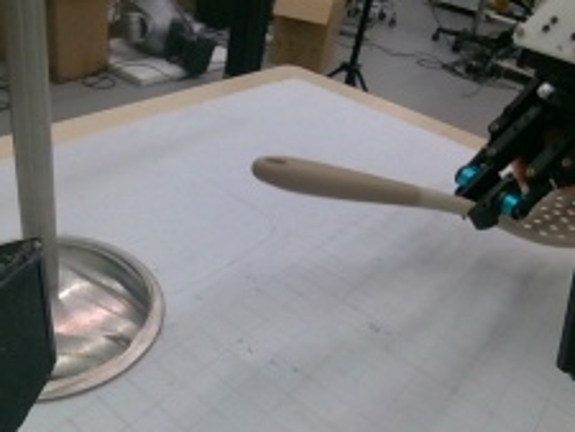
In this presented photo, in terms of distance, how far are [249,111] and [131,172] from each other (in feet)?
0.71

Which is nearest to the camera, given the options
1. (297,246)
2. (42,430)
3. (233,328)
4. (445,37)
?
(42,430)

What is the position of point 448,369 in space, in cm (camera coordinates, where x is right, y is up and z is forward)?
(10.4, -10.0, 36.4)

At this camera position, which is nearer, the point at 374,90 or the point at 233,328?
the point at 233,328

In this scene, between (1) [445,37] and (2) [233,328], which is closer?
(2) [233,328]

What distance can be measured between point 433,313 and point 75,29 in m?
2.08

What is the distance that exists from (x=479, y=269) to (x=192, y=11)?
3134mm

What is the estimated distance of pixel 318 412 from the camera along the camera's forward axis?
0.31 m

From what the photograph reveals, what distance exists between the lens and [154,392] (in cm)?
30.2

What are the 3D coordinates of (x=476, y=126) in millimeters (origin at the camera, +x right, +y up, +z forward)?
(874, 413, 2657)

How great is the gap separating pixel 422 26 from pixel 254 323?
157.66 inches

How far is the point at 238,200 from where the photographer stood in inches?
19.38

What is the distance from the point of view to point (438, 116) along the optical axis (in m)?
2.70

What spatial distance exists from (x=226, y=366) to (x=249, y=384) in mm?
18

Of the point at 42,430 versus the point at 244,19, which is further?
the point at 244,19

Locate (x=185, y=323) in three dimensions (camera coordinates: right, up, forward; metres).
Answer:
(-0.066, -0.069, 0.351)

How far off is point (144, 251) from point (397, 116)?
18.26 inches

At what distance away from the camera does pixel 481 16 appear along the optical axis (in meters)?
3.74

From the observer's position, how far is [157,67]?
2.39 meters

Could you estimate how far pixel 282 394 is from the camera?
318 millimetres

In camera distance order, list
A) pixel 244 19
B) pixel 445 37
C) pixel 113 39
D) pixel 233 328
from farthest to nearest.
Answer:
1. pixel 445 37
2. pixel 113 39
3. pixel 244 19
4. pixel 233 328

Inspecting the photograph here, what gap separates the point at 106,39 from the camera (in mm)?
2241

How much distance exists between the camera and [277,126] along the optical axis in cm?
64.9
